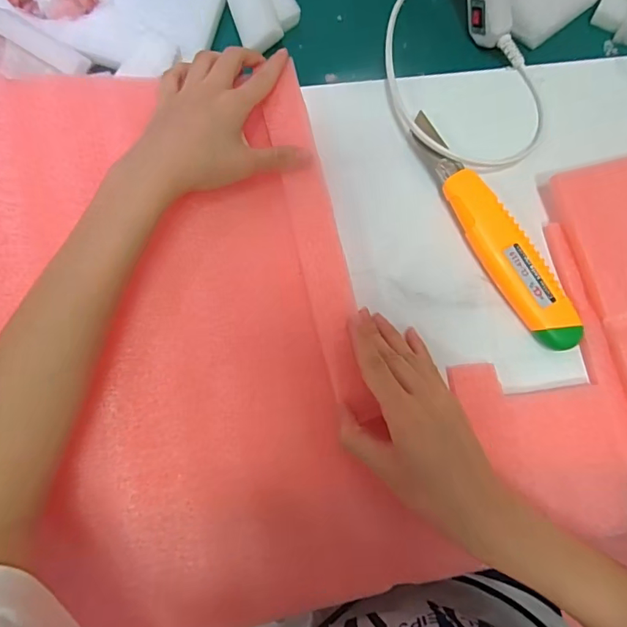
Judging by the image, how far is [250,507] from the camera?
298mm

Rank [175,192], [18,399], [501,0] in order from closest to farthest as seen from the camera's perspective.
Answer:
[18,399], [175,192], [501,0]

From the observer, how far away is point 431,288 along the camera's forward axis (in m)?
0.337

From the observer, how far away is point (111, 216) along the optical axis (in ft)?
0.851

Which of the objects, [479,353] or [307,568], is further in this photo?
[479,353]

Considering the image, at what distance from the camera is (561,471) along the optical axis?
0.310m

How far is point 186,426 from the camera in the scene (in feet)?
0.996

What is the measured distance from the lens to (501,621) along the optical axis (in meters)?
0.391

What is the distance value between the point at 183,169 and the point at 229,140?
0.039m

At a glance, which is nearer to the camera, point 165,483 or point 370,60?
point 165,483

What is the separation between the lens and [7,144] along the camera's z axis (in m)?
0.292

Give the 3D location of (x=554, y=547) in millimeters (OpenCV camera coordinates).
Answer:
(136, 132, 273)

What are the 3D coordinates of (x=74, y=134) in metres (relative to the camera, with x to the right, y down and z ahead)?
(-0.160, -0.120, 0.308)

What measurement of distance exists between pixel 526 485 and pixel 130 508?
0.249 metres

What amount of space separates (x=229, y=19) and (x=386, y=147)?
6.65 inches

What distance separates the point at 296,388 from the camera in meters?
0.310

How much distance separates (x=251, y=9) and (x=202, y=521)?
1.240ft

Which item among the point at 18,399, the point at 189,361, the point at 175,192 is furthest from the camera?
the point at 189,361

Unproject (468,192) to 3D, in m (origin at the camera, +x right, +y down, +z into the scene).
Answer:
(0.108, -0.086, 0.329)

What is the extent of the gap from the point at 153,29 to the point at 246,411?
0.297 meters

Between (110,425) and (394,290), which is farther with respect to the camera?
(394,290)

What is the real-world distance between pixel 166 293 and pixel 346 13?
0.279 meters

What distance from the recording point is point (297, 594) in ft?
0.976
